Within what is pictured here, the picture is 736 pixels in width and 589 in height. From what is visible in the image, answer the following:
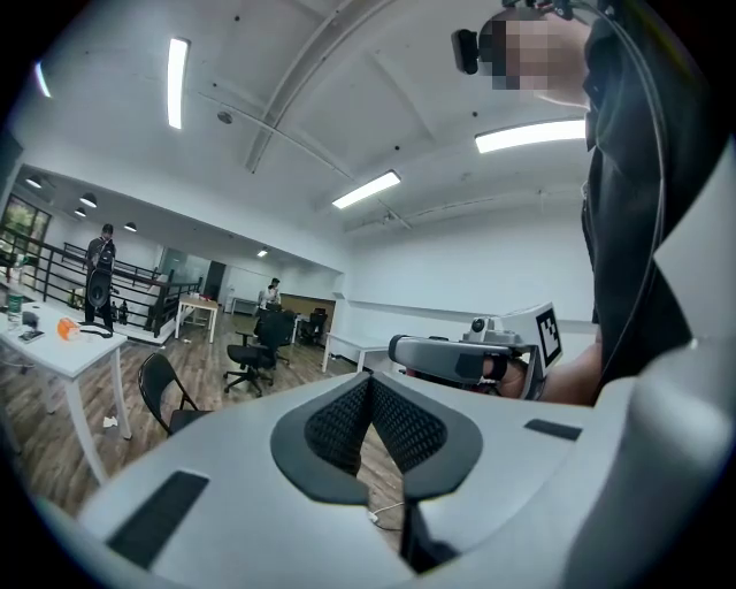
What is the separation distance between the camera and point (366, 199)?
3.098 metres

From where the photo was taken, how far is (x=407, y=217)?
9.789 ft

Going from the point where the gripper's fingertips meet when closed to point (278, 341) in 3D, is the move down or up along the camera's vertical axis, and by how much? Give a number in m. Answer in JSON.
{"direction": "down", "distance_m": 0.603}

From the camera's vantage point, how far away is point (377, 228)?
3746 mm

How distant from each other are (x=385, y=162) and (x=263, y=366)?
3.205m

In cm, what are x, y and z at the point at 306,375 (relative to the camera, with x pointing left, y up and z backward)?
(103.4, -145.2, -267.5)

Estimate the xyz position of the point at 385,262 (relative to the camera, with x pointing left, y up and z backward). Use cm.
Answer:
(-38.5, 57.5, -359.0)

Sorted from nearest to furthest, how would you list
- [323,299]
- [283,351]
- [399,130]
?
1. [399,130]
2. [283,351]
3. [323,299]

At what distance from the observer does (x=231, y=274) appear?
5.046m

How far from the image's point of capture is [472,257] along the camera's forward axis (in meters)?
2.404

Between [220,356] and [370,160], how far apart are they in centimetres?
403.8

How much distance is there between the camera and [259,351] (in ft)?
5.712

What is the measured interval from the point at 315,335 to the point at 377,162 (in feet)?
14.260

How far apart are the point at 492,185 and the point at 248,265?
6.971 m

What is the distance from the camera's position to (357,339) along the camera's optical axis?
289.0cm

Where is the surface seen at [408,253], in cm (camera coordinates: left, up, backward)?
(-79.5, 70.4, -324.1)

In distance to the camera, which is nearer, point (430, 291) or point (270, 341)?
point (270, 341)

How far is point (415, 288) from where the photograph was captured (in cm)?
300.3

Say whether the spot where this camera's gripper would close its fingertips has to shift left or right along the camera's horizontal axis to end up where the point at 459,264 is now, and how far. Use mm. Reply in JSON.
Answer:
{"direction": "right", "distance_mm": 1443}

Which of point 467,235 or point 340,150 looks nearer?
point 340,150

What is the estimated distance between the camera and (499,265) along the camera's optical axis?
6.913 ft

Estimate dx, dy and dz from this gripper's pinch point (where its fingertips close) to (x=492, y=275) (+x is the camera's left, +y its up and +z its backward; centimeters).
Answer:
(-177.9, 26.3, -204.4)

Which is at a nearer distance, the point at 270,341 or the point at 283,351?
the point at 270,341

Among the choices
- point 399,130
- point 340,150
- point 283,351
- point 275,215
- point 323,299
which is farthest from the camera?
point 323,299

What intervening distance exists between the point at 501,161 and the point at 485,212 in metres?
0.867

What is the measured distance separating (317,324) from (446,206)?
4095mm

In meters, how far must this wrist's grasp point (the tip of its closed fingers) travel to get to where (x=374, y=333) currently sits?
3.524
